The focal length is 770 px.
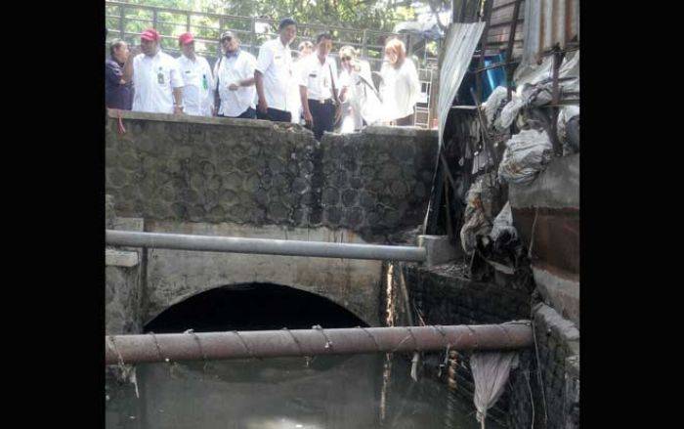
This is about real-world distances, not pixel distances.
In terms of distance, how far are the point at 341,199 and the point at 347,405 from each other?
2.53m

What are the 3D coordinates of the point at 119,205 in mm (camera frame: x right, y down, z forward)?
(-2514, -99, 8664)

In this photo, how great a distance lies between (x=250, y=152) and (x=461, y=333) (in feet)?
14.5

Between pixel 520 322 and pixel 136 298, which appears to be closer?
pixel 520 322

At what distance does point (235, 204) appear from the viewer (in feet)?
28.9

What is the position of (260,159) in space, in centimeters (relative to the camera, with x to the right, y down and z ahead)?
(-94, -63, 880)

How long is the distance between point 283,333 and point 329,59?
544 cm

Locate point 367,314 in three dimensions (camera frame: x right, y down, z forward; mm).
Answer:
(308, 1184, 9102)

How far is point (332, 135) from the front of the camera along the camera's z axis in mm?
8867

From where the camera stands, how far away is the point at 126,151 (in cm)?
861

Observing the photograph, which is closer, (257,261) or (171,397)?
(171,397)

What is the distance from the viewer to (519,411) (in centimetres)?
575

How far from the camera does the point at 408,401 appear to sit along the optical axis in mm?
7418

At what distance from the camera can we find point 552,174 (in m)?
4.95

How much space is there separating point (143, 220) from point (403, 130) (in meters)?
3.11

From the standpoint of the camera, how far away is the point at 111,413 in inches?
270

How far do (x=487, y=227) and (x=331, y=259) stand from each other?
263 centimetres

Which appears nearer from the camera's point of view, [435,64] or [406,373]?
[406,373]

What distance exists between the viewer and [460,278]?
7.09 m

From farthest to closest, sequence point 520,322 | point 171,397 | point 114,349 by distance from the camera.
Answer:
point 171,397, point 520,322, point 114,349

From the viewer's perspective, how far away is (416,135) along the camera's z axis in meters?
8.77

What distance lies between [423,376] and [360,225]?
6.58 feet

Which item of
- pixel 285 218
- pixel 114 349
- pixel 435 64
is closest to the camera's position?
pixel 114 349
